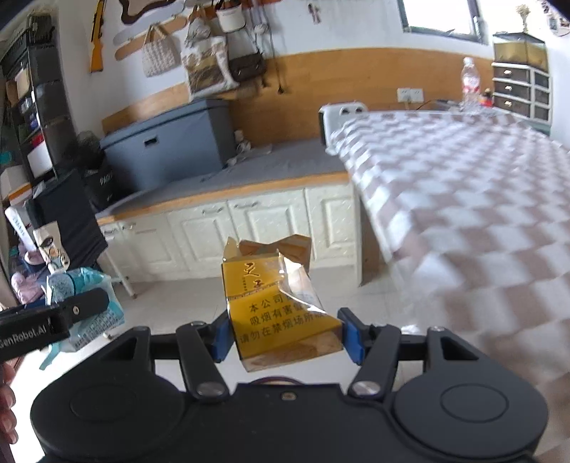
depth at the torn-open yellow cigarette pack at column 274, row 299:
12.4 centimetres.
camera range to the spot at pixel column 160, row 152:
120.5 centimetres.
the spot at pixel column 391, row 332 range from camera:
8.8 centimetres.
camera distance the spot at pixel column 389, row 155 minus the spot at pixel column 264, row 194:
-71.7 centimetres.
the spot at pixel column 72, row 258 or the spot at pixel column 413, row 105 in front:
The spot at pixel column 72, row 258.
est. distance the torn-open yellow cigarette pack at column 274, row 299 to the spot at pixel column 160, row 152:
138.0 centimetres.
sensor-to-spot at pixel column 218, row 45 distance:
111.7 centimetres.
